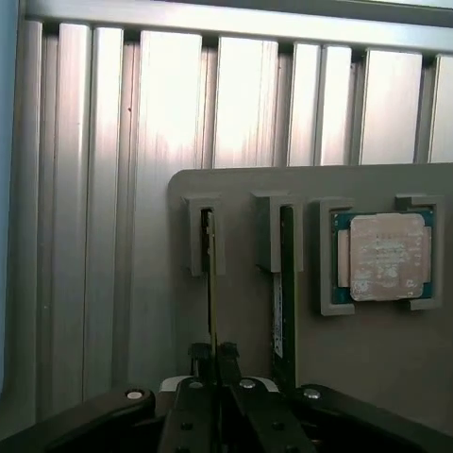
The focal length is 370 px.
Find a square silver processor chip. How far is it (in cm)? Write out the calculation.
Location: (389, 264)
Opposite edges: (389, 213), (389, 299)
Size in pixels = 299 - 213 = 86 px
Real size ≈ 4.3 cm
Depth = focal length * real size / size in pixels = 370 * 4.3 / 86 = 18.5 cm
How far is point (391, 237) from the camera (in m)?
0.182
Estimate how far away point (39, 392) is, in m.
0.195
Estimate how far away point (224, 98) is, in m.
0.192
